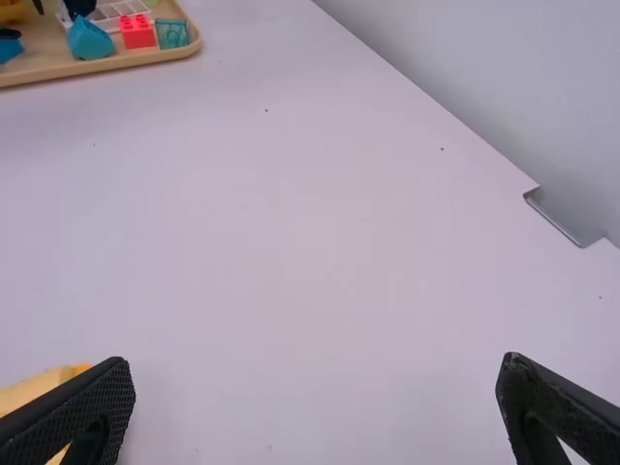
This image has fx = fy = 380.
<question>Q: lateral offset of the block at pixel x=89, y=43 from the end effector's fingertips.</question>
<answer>left by 22.8 cm</answer>
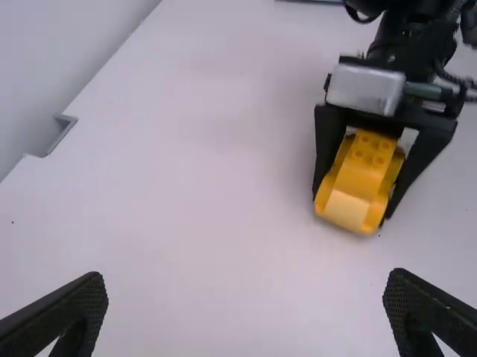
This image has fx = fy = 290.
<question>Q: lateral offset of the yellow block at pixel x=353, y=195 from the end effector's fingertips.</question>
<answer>right by 8.6 cm</answer>
